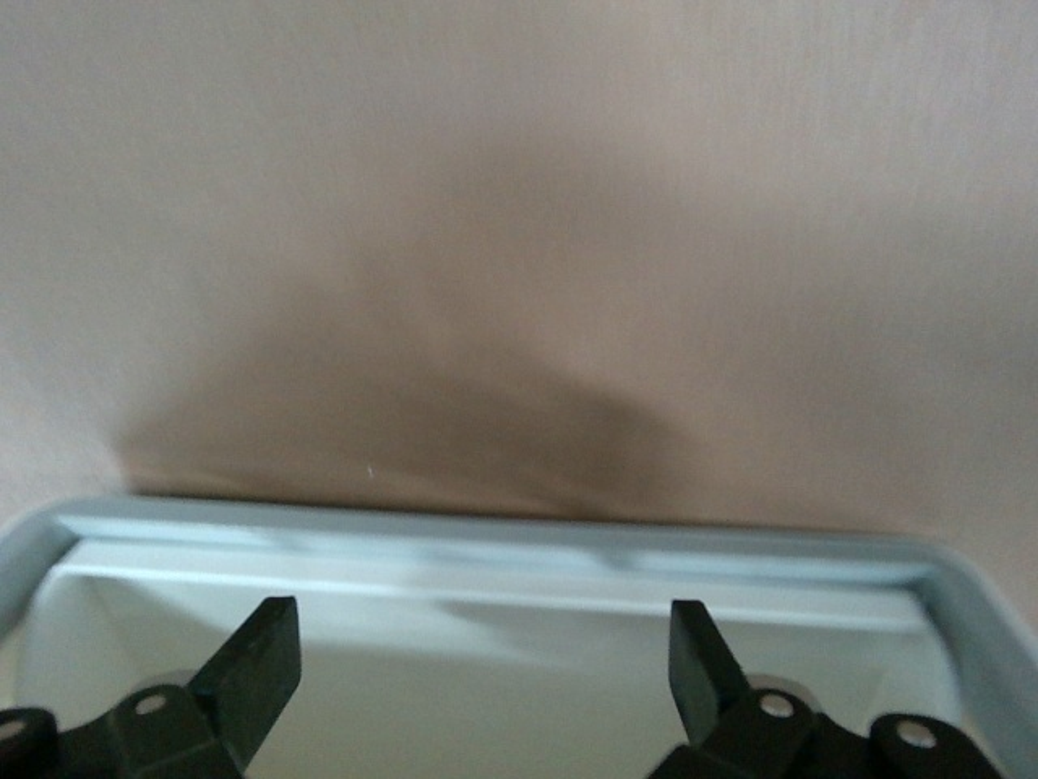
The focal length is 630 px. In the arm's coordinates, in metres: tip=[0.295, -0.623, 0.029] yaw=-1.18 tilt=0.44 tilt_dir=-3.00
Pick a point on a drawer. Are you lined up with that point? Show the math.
Drawer: pixel (487, 536)
Going straight down, the gripper lands at: (491, 601)
Gap right in the image ≈ -0.003 m
Gap up in the image ≈ 0.010 m
Image right, in the arm's axes = (cos(yaw), sin(yaw)) = (cos(-1.18), sin(-1.18)) = (0.381, -0.925)
Image up, in the arm's axes = (-sin(yaw), cos(yaw)) = (0.925, 0.381)
Move = gap right × image right + gap up × image up = -0.003 × (0.381, -0.925) + 0.010 × (0.925, 0.381) = (0.008, 0.007) m
Goal = tip + move = (0.295, -0.623) + (0.008, 0.007) = (0.303, -0.616) m
Distance to move = √(0.008² + 0.007²) = 0.011 m
Lined up (within 0.02 m)? 0.011 < 0.02, so yes
